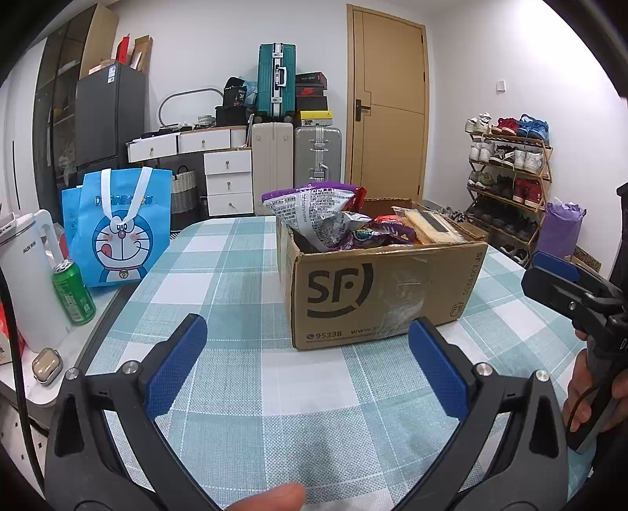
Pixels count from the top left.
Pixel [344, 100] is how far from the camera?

Roughly 2.21 meters from the viewpoint.

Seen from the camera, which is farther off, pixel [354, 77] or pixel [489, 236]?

Pixel [354, 77] is farther.

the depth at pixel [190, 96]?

It's 1.81 meters away.

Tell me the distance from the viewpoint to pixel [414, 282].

0.20 meters.

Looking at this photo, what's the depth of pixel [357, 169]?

Approximately 2.57 meters.

